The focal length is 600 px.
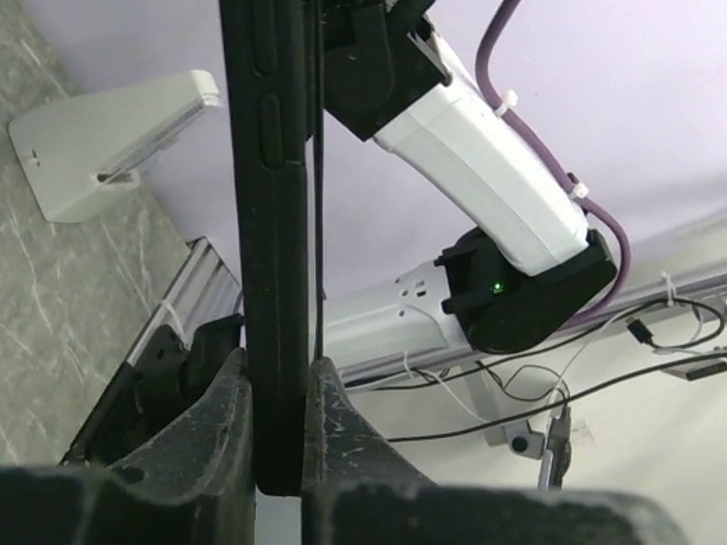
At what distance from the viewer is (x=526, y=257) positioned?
424mm

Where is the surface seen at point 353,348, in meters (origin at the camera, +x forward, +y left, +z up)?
(0.512, 0.009, -0.065)

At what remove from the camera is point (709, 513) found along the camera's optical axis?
4.240ft

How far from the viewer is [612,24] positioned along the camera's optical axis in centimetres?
70.5

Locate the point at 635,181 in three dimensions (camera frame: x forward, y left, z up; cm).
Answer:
(81.3, -35.2, 11.8)

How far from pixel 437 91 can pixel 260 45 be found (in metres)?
0.256

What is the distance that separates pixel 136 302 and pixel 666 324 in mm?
652

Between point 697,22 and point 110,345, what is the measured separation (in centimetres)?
73.3

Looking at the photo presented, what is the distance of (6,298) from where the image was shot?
49.2 cm

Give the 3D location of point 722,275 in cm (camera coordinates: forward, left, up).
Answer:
(78.1, -44.4, -0.5)

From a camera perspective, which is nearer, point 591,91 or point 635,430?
point 591,91

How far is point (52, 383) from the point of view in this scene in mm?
507

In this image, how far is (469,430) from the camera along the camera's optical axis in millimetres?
968

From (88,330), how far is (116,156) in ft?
0.563

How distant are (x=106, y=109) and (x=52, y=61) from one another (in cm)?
18.4

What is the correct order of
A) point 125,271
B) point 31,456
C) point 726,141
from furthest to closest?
point 726,141
point 125,271
point 31,456

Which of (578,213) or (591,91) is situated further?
(591,91)

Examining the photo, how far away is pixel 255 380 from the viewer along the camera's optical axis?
4.33 inches

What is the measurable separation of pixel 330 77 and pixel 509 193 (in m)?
0.147

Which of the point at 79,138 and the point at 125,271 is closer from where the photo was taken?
the point at 79,138

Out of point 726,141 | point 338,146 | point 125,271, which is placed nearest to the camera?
point 125,271

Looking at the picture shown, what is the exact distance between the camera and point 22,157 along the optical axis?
0.560 m

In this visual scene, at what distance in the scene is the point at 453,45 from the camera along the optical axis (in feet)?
2.210
